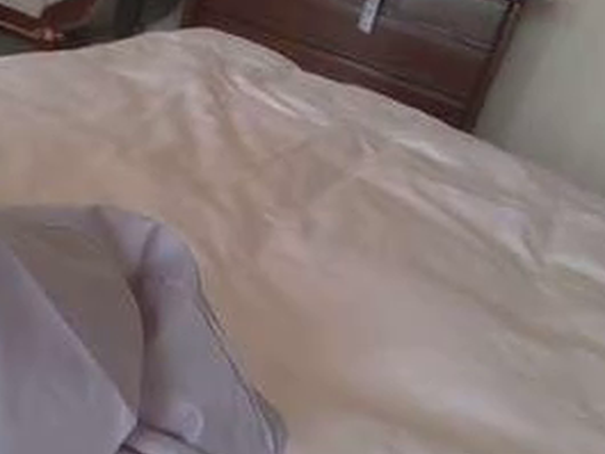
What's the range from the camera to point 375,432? That's 62.6 cm.
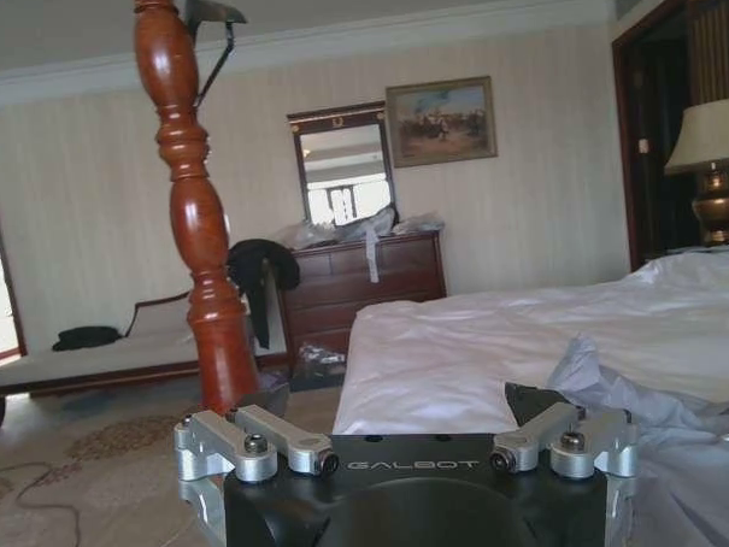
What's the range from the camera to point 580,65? That's 366.5 cm.
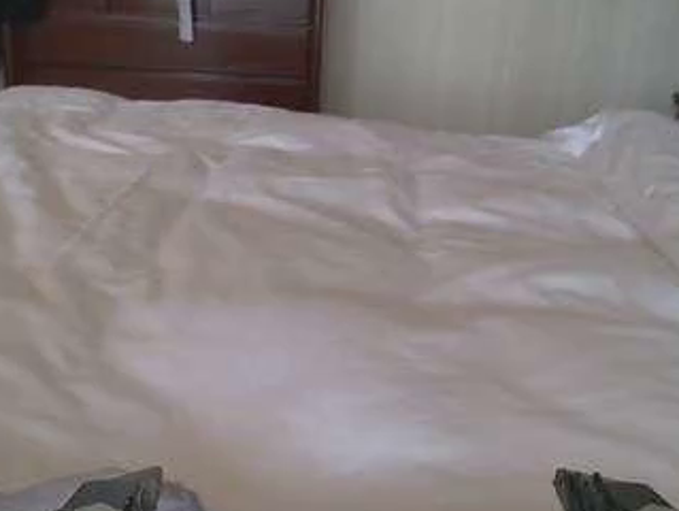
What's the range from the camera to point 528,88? That's 352.9 cm.
